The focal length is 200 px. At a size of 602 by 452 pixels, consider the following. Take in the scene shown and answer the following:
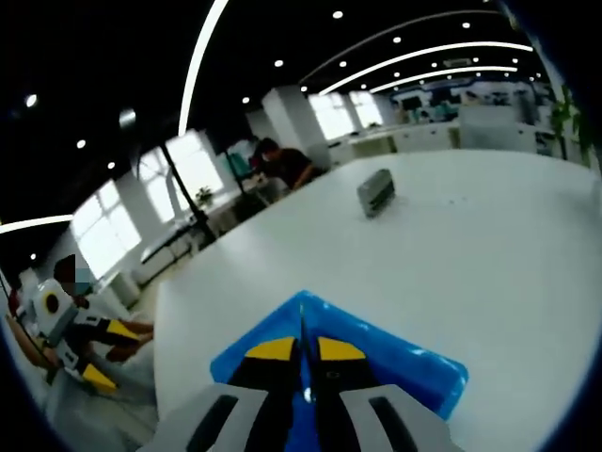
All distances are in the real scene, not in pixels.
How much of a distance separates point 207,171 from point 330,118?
138.49 inches

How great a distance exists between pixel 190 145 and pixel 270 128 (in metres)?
1.911

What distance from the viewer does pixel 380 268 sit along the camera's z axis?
255 mm

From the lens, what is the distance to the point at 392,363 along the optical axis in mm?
119

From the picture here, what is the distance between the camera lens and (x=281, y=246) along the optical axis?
44.1 cm

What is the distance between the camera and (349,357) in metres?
0.081

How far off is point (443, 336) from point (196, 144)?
466.2cm

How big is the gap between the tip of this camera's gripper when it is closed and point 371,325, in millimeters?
44

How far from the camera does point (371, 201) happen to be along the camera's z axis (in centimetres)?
37.0

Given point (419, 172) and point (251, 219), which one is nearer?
point (419, 172)

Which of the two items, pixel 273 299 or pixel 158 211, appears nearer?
pixel 273 299

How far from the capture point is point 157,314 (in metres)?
0.374

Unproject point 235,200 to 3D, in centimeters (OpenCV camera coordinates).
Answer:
(-67.6, -39.3, 186.1)

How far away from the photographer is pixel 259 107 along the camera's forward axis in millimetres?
3954

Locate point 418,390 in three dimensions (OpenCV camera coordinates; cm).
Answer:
(8.7, 11.5, 10.0)

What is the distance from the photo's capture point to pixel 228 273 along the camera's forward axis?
42.5cm

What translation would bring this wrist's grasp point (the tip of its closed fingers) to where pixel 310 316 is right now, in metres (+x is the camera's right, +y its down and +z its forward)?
(0.003, 0.018, 0.071)

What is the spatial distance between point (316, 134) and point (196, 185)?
2716mm

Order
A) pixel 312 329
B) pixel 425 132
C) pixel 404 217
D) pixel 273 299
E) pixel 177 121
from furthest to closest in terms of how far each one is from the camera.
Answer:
pixel 177 121
pixel 425 132
pixel 404 217
pixel 273 299
pixel 312 329

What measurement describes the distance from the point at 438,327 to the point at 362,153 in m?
3.194

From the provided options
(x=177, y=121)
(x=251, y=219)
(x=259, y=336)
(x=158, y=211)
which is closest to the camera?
(x=259, y=336)

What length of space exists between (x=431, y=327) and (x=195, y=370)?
29.3 cm

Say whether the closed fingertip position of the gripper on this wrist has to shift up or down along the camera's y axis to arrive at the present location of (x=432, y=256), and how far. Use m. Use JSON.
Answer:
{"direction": "up", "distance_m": 0.039}

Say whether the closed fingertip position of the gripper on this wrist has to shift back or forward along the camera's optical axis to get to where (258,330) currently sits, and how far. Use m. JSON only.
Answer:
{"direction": "forward", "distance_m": 0.044}

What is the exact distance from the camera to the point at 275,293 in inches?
11.77

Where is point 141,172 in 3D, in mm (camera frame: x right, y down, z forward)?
(-3347, -1382, 2910)
